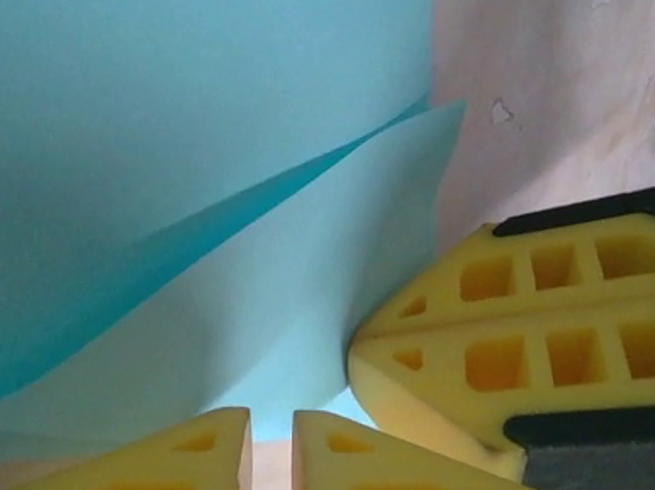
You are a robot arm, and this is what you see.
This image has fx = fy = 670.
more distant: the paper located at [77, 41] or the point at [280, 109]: the point at [280, 109]
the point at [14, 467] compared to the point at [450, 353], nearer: the point at [14, 467]
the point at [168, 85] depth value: 76 mm
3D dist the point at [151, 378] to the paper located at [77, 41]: 47 mm
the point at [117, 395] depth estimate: 87 mm
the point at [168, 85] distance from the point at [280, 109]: 20 mm
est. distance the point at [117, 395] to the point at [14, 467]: 15 mm
